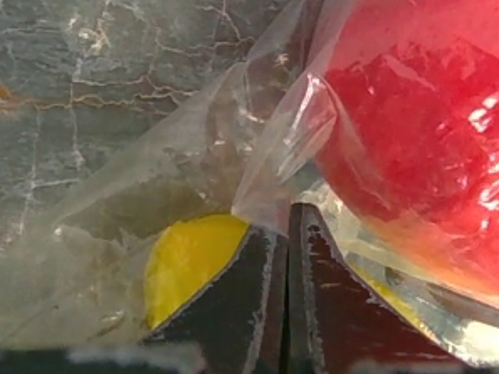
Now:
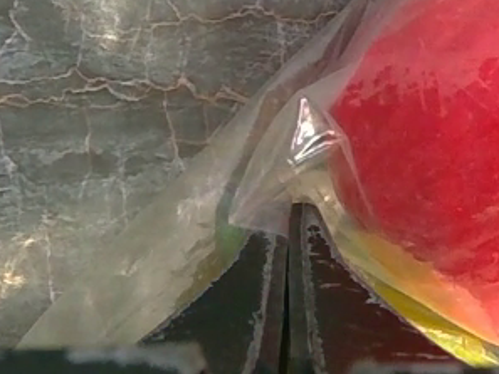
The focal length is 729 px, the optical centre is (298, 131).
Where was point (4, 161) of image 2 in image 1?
[74, 155]
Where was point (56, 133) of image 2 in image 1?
[122, 133]
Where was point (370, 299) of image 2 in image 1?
on the gripper
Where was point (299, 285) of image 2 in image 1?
on the gripper
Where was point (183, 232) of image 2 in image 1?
hidden
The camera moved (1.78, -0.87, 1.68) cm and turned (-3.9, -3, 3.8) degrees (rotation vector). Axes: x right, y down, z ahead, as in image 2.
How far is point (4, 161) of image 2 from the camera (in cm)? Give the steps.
In image 1: (74, 155)
Lens distortion: small
Corrected for the turn = (74, 155) rotated by (3.9, 3, -3.8) degrees = (116, 119)
Shift in x = 116 - 4 = 112 px
Pixels from centre = 116 - 298 = -182 px
Depth = (focal length * move right - pixels from centre * move ahead) / shift = (729 * 1.78 - (-182) * 1.68) / 112 = (1297.62 - (-305.76)) / 112 = 1603.38 / 112 = 14.3 cm
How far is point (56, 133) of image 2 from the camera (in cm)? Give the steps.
In image 1: (122, 133)
Lens distortion: small
Corrected for the turn = (122, 133) rotated by (3.9, 3, -3.8) degrees = (161, 94)
Shift in x = 161 - 56 = 105 px
Pixels from centre = 161 - 298 = -137 px
Depth = (focal length * move right - pixels from centre * move ahead) / shift = (729 * 1.78 - (-137) * 1.68) / 105 = (1297.62 - (-230.16)) / 105 = 1527.78 / 105 = 14.6 cm
